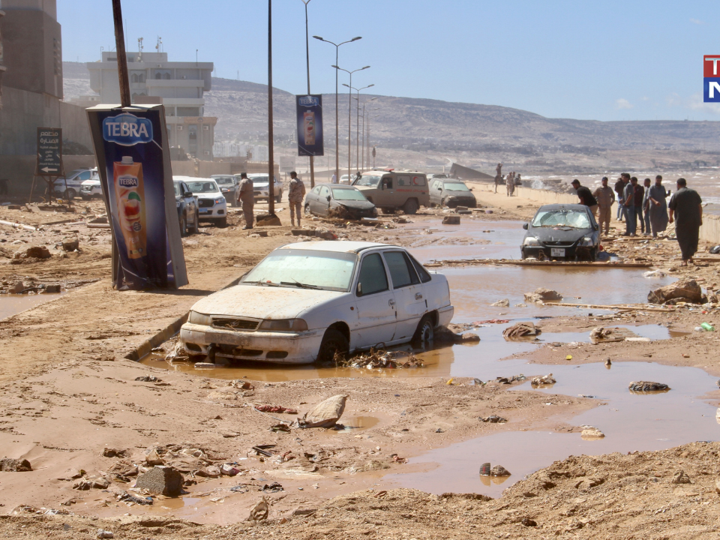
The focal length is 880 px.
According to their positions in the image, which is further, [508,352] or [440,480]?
[508,352]

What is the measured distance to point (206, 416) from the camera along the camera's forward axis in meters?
6.80

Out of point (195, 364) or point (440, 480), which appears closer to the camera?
point (440, 480)

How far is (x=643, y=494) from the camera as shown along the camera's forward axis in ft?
15.3

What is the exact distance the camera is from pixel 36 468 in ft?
17.1

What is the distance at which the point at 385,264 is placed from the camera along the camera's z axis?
10.2 m

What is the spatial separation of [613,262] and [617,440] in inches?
532

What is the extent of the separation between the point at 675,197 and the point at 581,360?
960 centimetres

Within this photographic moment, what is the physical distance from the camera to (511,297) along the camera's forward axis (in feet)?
48.5

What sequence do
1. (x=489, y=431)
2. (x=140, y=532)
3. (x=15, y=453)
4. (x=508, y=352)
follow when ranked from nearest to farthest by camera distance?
1. (x=140, y=532)
2. (x=15, y=453)
3. (x=489, y=431)
4. (x=508, y=352)

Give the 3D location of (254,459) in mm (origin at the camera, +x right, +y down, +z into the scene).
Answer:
(-694, 1249, 5813)

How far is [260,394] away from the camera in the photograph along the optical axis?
25.7 feet

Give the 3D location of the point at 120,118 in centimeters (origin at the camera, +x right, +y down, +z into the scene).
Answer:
(-360, -228, 1330)

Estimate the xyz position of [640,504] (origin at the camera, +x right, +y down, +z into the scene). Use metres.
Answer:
(1.45, 1.21, 4.51)

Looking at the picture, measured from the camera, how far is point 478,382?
27.6 ft

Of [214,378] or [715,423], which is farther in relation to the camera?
[214,378]

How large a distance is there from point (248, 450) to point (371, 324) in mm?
3837

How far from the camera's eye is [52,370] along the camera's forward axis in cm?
775

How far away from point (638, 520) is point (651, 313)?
877 centimetres

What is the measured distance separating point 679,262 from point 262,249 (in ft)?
31.7

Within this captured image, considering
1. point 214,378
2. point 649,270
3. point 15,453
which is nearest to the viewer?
point 15,453

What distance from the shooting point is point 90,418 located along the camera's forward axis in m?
6.33

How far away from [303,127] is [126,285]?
84.6 feet
